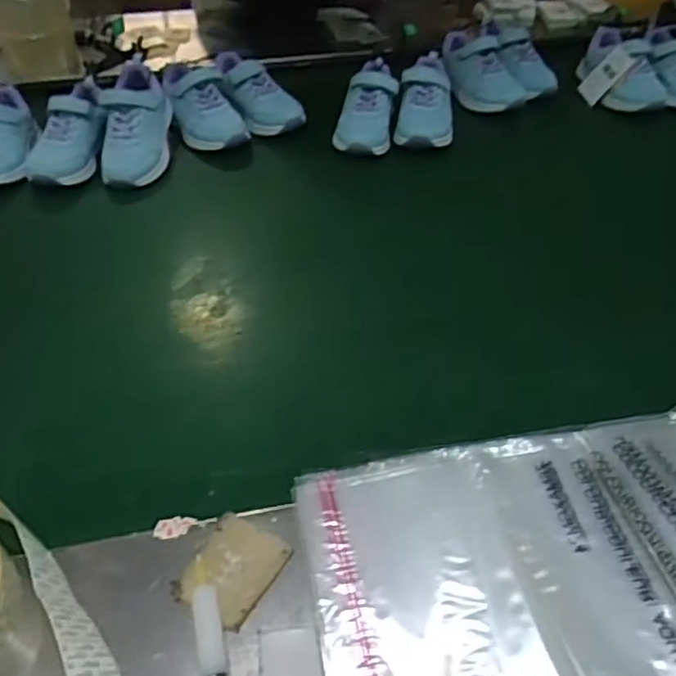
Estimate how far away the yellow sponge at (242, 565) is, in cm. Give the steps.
Edge pixels: (283, 539), (223, 627)
True span parallel to the image plane ~ 7.1 cm
Span in the image = sqrt((283 - 223)**2 + (627 - 539)**2) = 107 px
Focal length ~ 640 px
Distance from the camera = focal length * true span / span in the image = 640 * 7.1 / 107 = 42.5 cm
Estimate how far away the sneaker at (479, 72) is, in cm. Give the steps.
Edge pixels: (455, 30), (500, 112)
True span parallel to the image plane ~ 13.8 cm
Span in the image = sqrt((500 - 455)**2 + (112 - 30)**2) = 94 px
Distance from the camera = focal length * true span / span in the image = 640 * 13.8 / 94 = 94.0 cm
